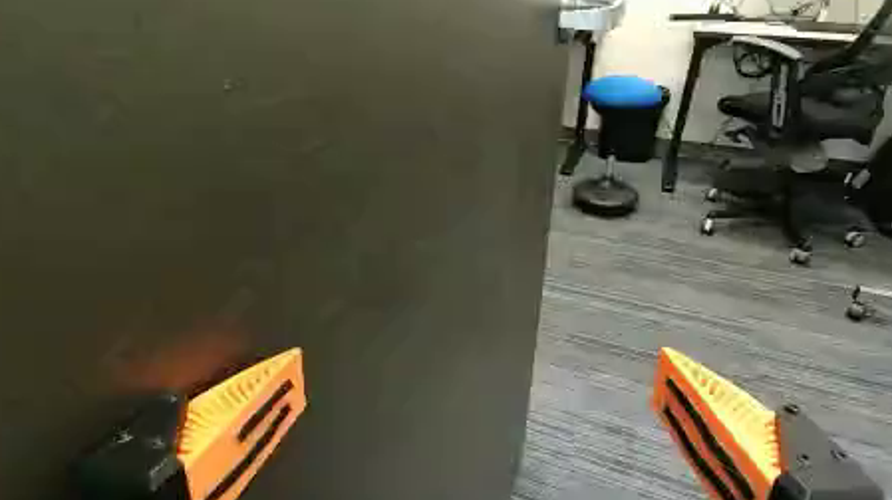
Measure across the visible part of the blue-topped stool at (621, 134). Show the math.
Physical size ≈ 61.4 cm
Endpoints: (612, 215), (628, 75)
Size in the image = √((628 − 612)² + (215 − 75)²) = 141 px
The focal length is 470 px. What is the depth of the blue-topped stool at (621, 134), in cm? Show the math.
Depth = focal length × physical size ÷ size in the image = 470 × 61.4 ÷ 141 = 204.7 cm
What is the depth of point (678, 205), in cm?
237.2
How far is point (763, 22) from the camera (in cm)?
232.0
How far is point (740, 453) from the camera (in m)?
0.126
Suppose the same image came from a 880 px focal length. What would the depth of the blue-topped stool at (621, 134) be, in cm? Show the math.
Depth = focal length × physical size ÷ size in the image = 880 × 61.4 ÷ 141 = 383.2 cm
